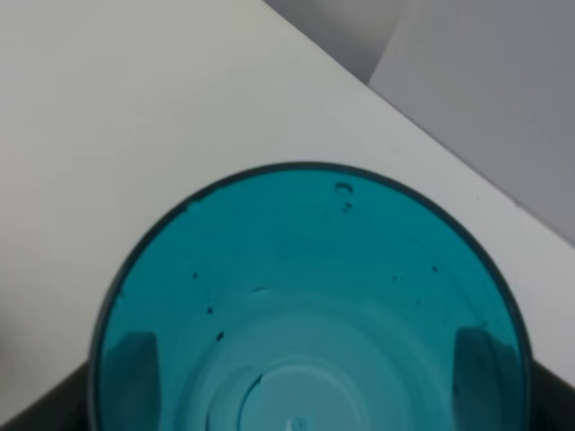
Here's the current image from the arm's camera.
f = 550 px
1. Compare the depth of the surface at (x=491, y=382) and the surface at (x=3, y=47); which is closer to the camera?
The surface at (x=491, y=382).
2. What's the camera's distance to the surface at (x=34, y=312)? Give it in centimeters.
~28.7 cm.
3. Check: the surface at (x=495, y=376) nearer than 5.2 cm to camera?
No.
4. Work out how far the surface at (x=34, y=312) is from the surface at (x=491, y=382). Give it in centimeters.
~25.4 cm.
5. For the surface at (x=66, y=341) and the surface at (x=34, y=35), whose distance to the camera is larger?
The surface at (x=34, y=35).
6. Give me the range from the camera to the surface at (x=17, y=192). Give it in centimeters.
~30.7 cm.
